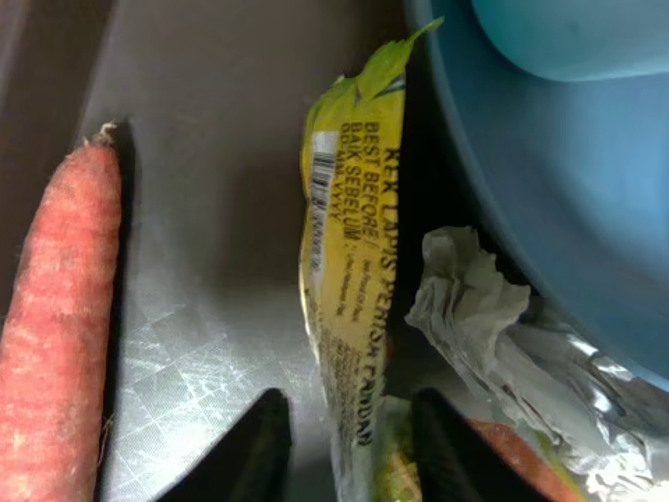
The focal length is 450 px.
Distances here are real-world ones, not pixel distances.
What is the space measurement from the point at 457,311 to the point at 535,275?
0.02 meters

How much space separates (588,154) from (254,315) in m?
0.11

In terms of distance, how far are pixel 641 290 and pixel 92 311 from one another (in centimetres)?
14.5

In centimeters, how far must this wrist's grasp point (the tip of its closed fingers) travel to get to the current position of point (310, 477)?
5.3

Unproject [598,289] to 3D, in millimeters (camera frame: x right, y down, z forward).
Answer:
(68, 10, 114)

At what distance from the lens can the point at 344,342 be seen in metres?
0.08

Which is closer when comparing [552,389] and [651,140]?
[552,389]

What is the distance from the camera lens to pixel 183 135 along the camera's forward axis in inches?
4.52

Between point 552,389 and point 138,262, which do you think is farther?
point 138,262

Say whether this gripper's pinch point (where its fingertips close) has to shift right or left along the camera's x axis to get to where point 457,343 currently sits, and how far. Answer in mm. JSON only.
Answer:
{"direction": "right", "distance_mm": 25}

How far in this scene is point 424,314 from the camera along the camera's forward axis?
10.2 centimetres

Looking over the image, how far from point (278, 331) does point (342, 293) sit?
0.06 metres

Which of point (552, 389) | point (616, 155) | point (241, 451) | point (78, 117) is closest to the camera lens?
point (241, 451)

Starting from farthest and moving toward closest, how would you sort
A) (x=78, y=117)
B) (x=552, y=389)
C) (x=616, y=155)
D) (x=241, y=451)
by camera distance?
(x=616, y=155)
(x=78, y=117)
(x=552, y=389)
(x=241, y=451)

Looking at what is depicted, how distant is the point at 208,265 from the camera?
12.1 cm

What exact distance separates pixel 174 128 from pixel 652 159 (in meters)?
0.14

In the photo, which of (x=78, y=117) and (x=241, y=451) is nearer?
(x=241, y=451)

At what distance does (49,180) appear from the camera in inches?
4.34

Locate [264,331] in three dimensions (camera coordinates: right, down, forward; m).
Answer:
(-0.019, 0.022, 0.126)

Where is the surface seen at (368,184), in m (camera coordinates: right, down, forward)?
(0.005, -0.010, 0.070)

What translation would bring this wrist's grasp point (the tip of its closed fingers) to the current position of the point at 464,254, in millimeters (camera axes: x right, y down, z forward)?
(28, -33, 6)

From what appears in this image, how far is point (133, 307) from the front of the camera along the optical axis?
119mm

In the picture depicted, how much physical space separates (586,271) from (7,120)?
0.15 m

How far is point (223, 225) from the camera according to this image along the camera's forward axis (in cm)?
12.0

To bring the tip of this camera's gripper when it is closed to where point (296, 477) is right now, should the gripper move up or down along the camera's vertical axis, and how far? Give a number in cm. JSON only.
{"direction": "down", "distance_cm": 3.4}

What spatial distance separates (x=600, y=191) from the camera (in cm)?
13.2

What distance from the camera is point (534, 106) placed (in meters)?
0.12
